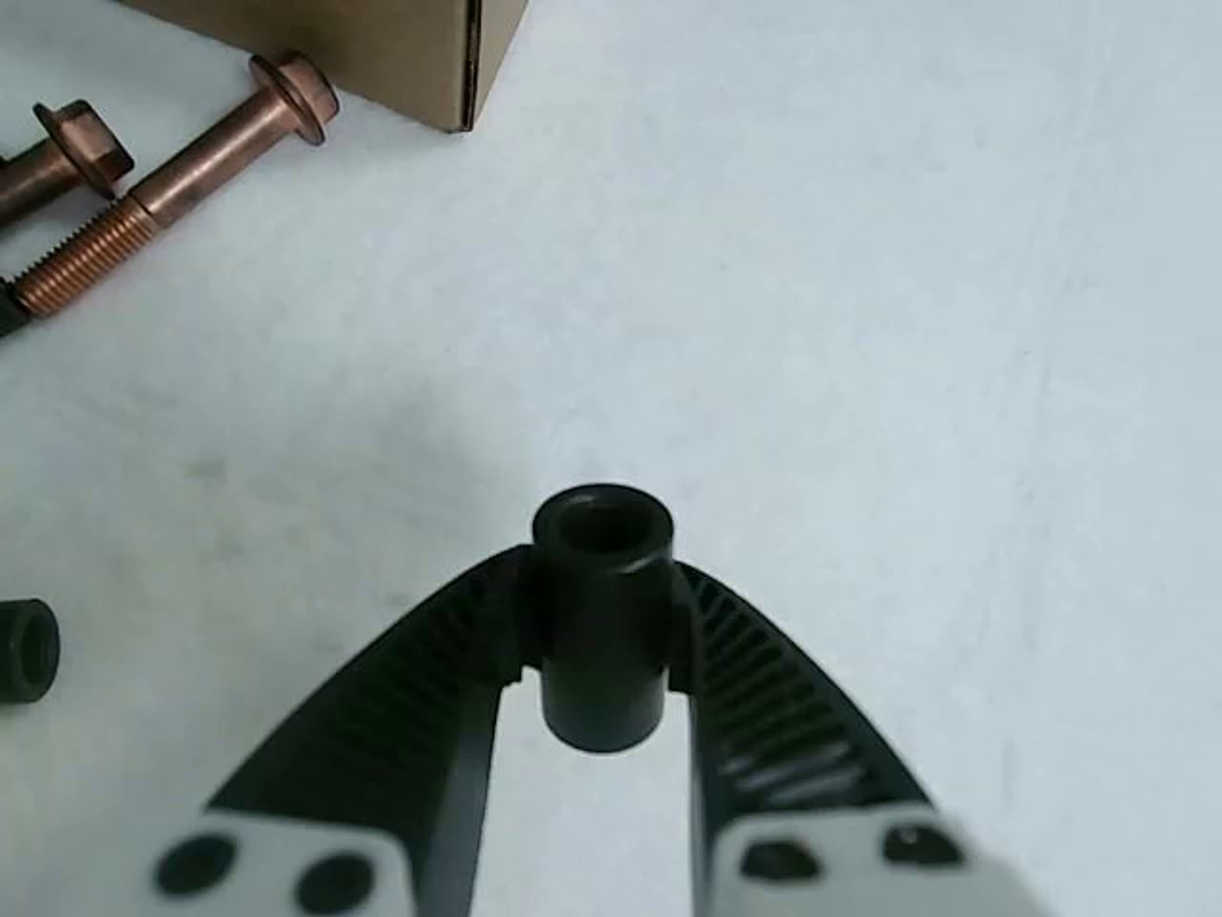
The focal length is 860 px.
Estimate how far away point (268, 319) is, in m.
0.186
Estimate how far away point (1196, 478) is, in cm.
22.5
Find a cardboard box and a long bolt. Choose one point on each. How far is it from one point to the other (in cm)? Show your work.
Cardboard box: at (422, 58), depth ~ 18.4 cm
Long bolt: at (294, 100), depth ~ 18.2 cm
Gap across the image ~ 2.8 cm
Depth gap = 18.4 - 18.2 = 0.2 cm
Straight-line distance = sqrt(gap across the image**2 + depth gap**2) = sqrt(2.8**2 + 0.2**2) = 2.8 cm
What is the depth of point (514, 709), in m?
0.175
